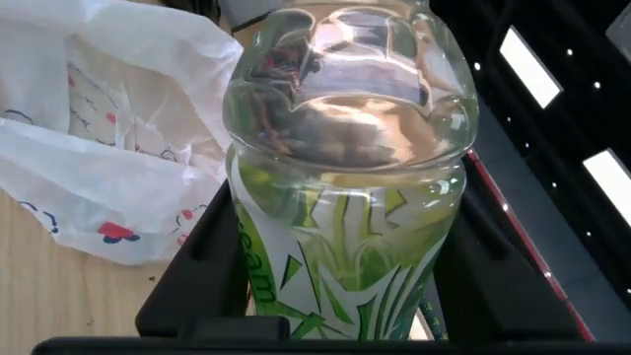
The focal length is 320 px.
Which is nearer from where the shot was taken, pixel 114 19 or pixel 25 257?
pixel 25 257

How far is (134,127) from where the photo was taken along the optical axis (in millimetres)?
350

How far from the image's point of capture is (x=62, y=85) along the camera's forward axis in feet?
0.93

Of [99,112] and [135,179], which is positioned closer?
[135,179]

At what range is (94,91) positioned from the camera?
12.67 inches

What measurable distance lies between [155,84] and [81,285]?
0.27 meters

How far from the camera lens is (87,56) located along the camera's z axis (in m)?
0.32

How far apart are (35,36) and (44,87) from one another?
0.149 feet

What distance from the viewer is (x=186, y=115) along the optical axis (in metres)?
0.43

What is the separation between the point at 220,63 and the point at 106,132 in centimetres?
17.5

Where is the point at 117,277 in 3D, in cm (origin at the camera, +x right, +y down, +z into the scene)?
(-14.9, 7.6, 24.5)

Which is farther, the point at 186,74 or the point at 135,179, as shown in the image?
the point at 186,74

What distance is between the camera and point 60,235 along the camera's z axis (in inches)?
7.85

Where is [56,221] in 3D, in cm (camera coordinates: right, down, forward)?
(-15.5, 2.7, 19.4)

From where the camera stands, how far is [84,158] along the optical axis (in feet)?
0.63

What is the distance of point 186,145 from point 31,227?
22.4cm

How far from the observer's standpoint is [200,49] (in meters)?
0.41

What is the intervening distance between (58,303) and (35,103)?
0.15 metres

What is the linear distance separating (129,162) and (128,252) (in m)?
0.07

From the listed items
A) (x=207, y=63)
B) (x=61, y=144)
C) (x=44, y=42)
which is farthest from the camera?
(x=207, y=63)

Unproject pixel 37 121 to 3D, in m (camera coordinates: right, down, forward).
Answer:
(-0.208, -0.042, 0.242)

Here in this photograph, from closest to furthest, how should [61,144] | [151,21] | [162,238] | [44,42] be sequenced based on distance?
[61,144]
[162,238]
[44,42]
[151,21]

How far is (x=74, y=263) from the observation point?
21.9 centimetres
